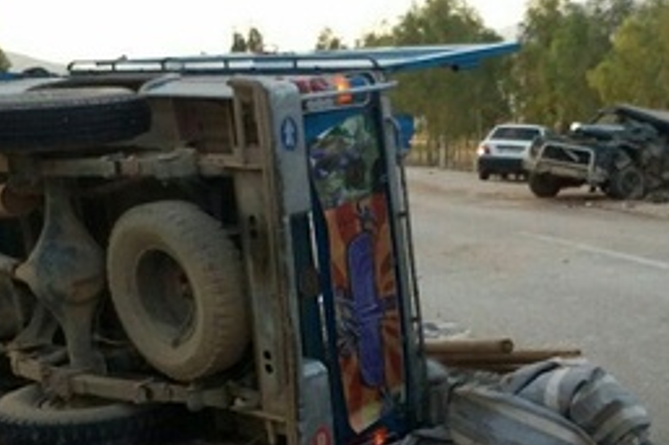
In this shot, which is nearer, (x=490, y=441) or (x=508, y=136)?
(x=490, y=441)

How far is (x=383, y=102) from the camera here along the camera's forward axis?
17.4 ft

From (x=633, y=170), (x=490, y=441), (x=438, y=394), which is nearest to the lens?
(x=490, y=441)

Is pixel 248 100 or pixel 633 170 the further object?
pixel 633 170

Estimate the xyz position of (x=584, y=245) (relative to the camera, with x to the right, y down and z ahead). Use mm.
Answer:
(2745, 255, 13719)

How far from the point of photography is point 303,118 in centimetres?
496

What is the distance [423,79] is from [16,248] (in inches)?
2234

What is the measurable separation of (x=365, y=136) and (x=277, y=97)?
1.80 ft

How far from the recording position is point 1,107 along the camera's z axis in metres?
5.58

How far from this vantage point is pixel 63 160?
5.75 m

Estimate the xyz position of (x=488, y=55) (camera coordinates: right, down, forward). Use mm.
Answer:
(656, -709, 5378)

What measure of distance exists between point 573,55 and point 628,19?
5.46 m

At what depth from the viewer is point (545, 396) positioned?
4.96 meters

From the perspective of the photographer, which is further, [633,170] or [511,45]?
[633,170]

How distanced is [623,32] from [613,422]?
153ft

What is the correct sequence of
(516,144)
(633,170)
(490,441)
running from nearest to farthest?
(490,441) → (633,170) → (516,144)

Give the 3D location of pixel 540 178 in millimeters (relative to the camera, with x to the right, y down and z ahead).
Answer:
(4028, -870, 24560)

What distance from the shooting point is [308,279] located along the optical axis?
5011mm

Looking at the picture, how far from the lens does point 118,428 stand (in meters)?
5.64

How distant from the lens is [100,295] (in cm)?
594

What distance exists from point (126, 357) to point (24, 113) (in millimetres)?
1233

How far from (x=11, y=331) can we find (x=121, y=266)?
50.2 inches

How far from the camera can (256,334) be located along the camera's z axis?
5.09 meters
